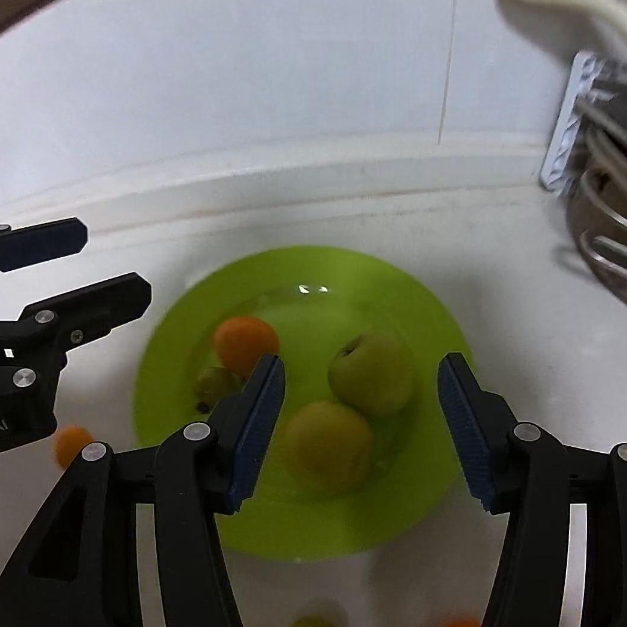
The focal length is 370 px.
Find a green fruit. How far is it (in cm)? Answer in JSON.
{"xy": [371, 374], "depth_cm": 18.8}
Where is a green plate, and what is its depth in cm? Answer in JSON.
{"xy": [321, 297], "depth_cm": 27.2}
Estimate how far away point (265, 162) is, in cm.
32.8
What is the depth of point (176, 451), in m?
0.067
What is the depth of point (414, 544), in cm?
16.1
